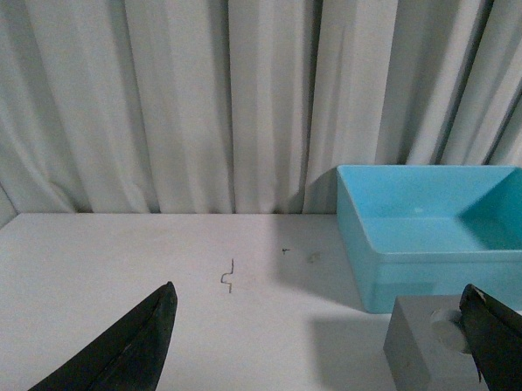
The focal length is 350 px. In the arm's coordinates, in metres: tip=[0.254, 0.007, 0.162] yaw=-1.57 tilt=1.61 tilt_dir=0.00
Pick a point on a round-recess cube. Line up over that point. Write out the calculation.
Round-recess cube: at (428, 366)
Where the gripper would land: below the picture
Gap right in the picture ≈ 0.118 m
Gap up in the picture ≈ 0.109 m
Picture right, in the arm's axes = (cos(yaw), sin(yaw)) = (cos(-1.57), sin(-1.57)) = (0.001, -1.000)
Picture up, in the arm's axes = (-sin(yaw), cos(yaw)) = (1.000, 0.001)
Move = gap right × picture right + gap up × picture up = 0.118 × (0.001, -1.000) + 0.109 × (1.000, 0.001) = (0.109, -0.118) m
Goal = tip + move = (0.254, 0.007) + (0.109, -0.118) = (0.363, -0.111) m
Distance to move = √(0.109² + (-0.118)²) = 0.161 m
Lined up already (within 0.02 m)? 0.161 ≥ 0.02, so no
